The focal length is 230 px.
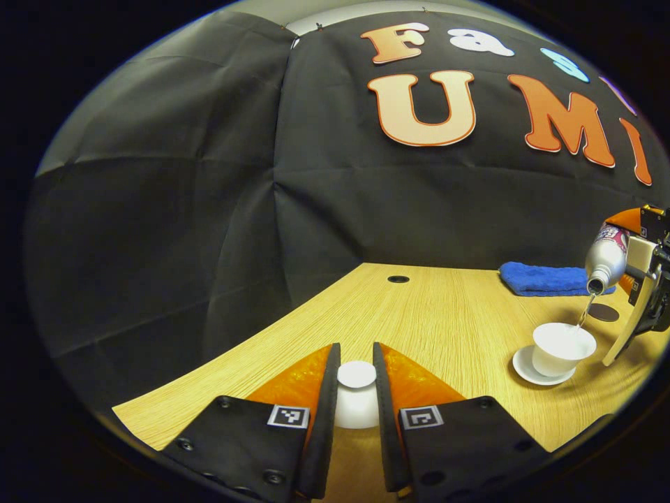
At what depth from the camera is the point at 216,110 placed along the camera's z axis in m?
0.399

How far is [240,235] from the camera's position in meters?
0.567

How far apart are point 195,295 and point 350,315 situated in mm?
361

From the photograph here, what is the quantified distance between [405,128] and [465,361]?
2.071 ft

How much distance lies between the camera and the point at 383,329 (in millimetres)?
325

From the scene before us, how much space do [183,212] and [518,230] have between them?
853 millimetres

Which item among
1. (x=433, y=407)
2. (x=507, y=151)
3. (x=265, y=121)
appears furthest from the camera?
(x=265, y=121)

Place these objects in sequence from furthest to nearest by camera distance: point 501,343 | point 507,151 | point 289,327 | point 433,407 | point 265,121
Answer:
1. point 265,121
2. point 507,151
3. point 289,327
4. point 501,343
5. point 433,407

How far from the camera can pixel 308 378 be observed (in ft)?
0.317

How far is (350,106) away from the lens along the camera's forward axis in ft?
1.787

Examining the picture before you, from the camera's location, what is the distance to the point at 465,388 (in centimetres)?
16.6

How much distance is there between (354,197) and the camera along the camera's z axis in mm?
635

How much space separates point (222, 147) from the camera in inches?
18.09

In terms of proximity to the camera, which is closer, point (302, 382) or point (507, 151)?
point (302, 382)

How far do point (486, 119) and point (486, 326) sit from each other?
0.600m

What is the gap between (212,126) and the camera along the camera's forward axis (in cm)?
40.9

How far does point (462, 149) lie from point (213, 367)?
74.3 cm

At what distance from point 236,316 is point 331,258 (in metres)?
0.356

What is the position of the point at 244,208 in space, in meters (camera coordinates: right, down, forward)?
(-0.249, -0.133, 0.568)

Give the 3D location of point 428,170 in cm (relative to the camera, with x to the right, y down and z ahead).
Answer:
(25.0, -25.3, 53.7)

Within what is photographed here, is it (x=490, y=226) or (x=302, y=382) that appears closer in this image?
(x=302, y=382)

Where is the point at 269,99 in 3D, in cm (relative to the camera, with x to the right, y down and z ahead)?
(-22.7, -56.3, 55.0)
